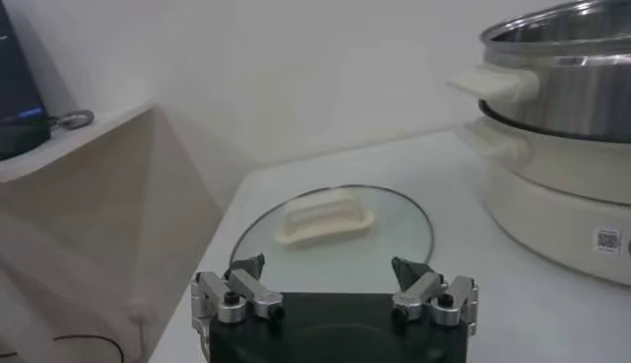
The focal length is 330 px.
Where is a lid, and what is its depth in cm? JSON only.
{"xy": [336, 262], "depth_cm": 39.5}
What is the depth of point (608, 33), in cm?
36.9
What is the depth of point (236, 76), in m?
0.649
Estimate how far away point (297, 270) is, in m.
0.399
